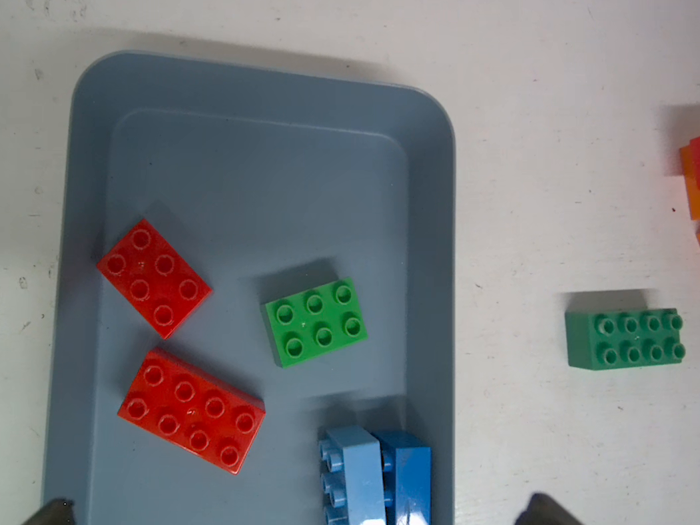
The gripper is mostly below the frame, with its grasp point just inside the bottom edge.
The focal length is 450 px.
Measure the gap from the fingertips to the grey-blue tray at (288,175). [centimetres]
18.7
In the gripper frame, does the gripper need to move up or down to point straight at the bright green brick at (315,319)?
down
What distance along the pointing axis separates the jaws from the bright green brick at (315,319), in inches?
5.1
